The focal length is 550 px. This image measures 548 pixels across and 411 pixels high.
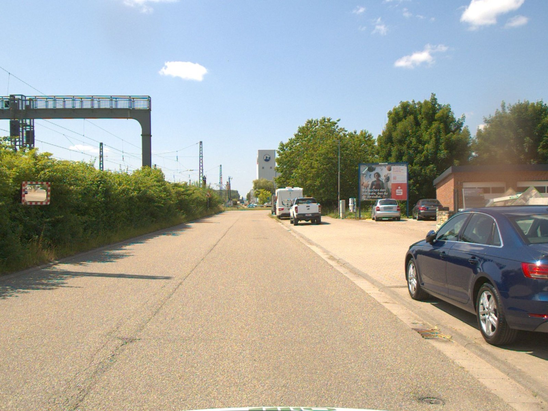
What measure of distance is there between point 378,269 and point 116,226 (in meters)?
12.3

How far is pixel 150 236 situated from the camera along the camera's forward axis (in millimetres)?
24364

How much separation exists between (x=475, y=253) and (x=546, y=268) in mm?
1222

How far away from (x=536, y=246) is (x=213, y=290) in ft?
18.1

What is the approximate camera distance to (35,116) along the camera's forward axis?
43.5m

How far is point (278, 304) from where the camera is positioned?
8344mm

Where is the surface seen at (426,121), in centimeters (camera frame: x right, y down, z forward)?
(1276, -671, 4650)

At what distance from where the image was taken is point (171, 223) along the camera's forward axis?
3260 cm

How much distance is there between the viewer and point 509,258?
583cm

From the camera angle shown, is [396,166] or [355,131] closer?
[396,166]

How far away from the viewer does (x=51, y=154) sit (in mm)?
14608

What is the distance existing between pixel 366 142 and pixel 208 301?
51.8 meters

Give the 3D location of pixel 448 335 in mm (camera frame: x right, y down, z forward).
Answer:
(2065, 1463, 6581)

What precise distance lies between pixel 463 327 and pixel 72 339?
461 centimetres

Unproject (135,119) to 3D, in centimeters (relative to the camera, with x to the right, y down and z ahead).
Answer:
(-1100, -657, 4382)

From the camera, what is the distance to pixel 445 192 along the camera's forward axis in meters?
39.1

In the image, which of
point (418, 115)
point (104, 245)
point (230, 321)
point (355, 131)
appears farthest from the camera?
point (355, 131)

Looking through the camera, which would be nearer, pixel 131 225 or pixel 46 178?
pixel 46 178

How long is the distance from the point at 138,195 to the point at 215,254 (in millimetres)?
10649

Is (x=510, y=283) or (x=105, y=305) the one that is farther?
(x=105, y=305)

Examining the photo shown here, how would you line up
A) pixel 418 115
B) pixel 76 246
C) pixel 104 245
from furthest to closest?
pixel 418 115 → pixel 104 245 → pixel 76 246

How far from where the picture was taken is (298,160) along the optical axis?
59575 mm

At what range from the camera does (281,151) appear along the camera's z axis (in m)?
61.8
